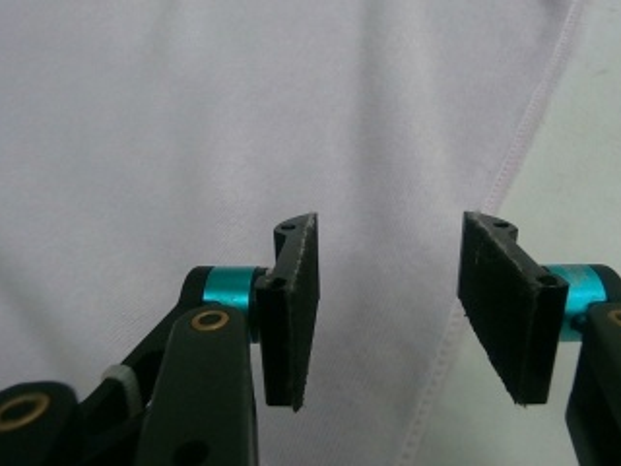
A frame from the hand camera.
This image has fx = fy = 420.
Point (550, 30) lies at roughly 0.19 meters from the camera.
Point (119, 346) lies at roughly 0.14 meters from the camera.
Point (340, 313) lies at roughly 0.14 meters from the camera.
